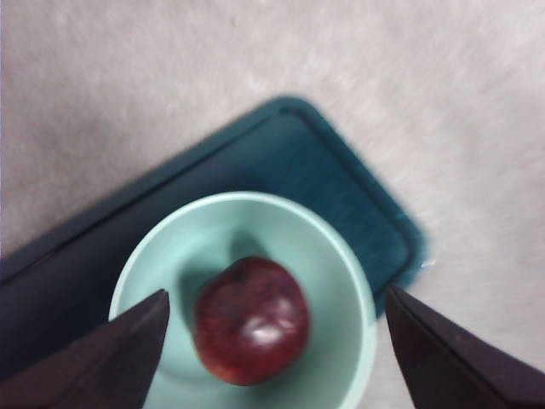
What is the current distance between the fingertips and the dark maroon plum at (252, 319)?
Distance from the fingertips to the dark maroon plum at (252, 319): 6.4 cm.
does the gripper's pointing line pass within 5 cm of the pale green bowl at (224, 227)
yes
Along the gripper's pointing direction, how far is the fingertip plane from the pale green bowl at (224, 227)?
The axial distance from the jaws to the pale green bowl at (224, 227) is 9.6 cm.
